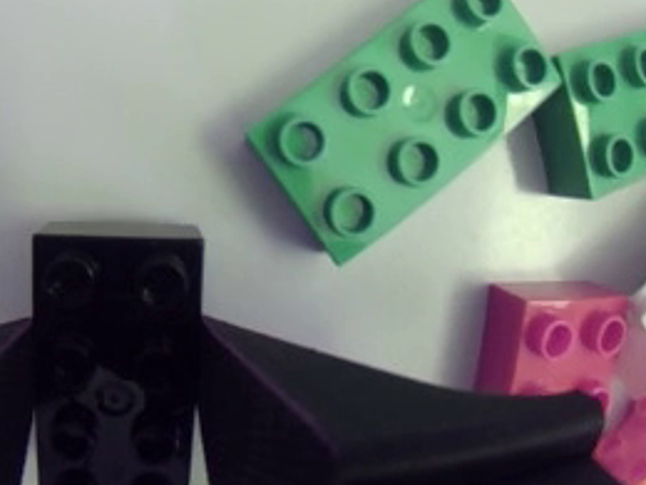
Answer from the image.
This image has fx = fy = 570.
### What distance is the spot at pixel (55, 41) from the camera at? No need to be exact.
4 inches

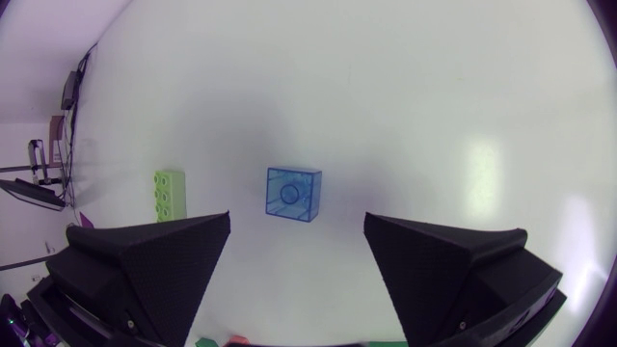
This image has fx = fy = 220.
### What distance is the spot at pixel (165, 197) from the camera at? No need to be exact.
7 inches

